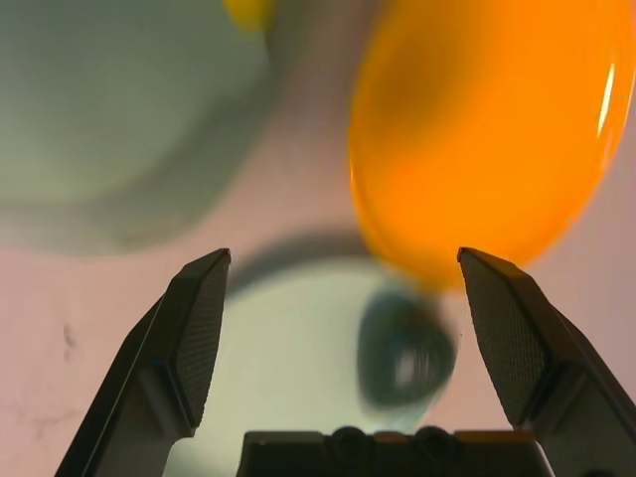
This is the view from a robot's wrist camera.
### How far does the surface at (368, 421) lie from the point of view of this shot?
~285 mm

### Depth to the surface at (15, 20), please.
~139 mm

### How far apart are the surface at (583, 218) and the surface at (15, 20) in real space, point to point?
~339 mm

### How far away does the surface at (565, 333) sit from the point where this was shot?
~81 mm

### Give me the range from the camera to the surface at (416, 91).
~202 mm

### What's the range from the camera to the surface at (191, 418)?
~88 mm

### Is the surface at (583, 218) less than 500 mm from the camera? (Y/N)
Y

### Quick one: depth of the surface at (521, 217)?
~258 mm

